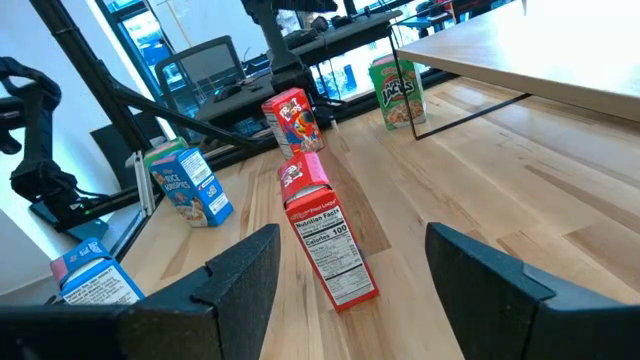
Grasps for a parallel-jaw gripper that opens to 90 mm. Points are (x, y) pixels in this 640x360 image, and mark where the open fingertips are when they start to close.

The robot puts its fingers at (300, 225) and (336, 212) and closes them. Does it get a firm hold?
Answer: No

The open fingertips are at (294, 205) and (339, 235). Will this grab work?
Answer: No

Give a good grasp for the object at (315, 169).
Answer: [[279, 214], [344, 188]]

